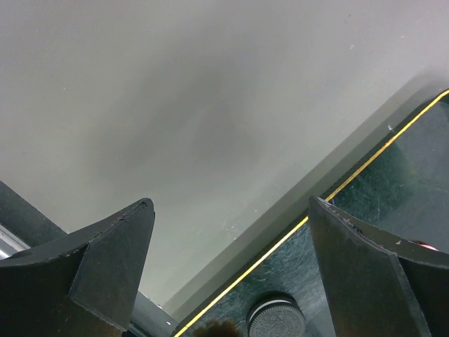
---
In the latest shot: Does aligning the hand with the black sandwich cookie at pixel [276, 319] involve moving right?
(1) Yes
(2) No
(1)
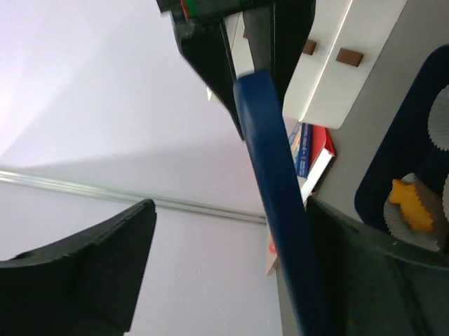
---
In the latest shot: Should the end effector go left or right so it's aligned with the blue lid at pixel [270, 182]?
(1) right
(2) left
(1)
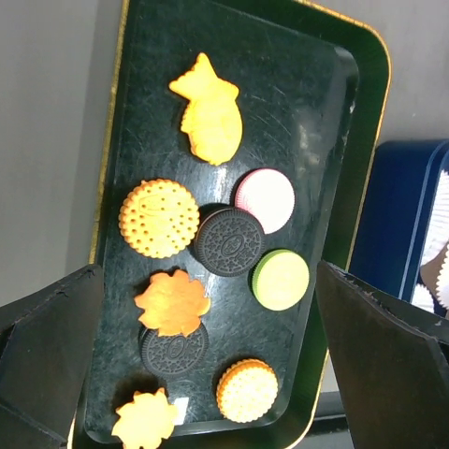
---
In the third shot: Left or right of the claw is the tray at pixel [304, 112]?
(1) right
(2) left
(1)
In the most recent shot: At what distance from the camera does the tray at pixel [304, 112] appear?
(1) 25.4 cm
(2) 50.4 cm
(1)
